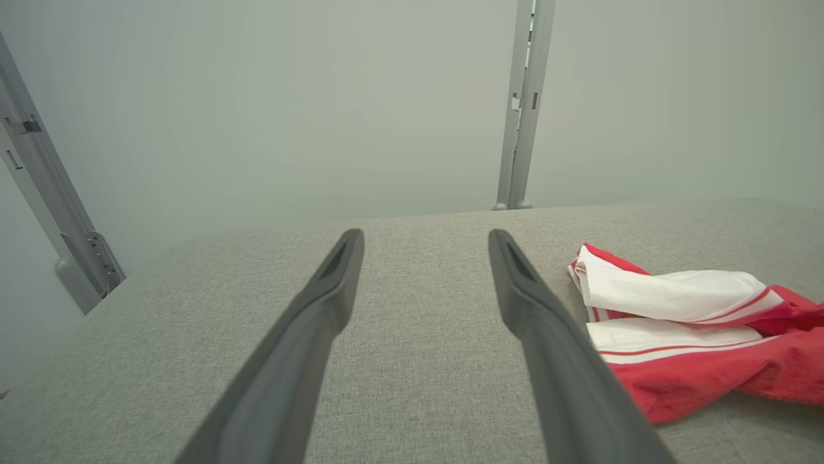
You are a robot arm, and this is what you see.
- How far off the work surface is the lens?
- approximately 0.207 meters
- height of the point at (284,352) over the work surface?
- approximately 0.153 meters
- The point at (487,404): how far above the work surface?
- approximately 0.000 meters
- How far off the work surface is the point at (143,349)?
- approximately 0.000 meters
